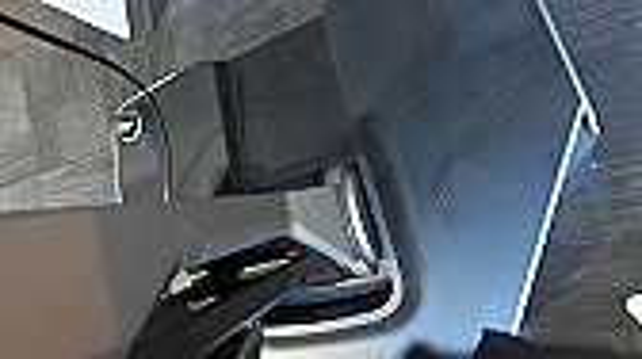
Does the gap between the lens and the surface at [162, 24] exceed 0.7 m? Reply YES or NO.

YES

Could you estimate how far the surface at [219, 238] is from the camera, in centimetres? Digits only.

17.2

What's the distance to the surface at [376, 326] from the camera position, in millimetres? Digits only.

384

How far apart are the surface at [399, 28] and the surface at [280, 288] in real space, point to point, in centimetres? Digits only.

35.1

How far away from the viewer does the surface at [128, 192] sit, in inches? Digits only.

22.0

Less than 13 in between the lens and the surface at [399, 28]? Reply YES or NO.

NO

